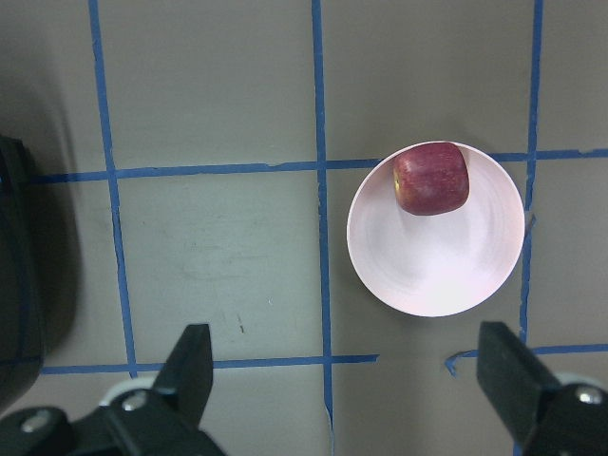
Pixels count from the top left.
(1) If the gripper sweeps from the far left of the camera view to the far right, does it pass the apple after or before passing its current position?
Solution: after
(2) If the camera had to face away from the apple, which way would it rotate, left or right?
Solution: left
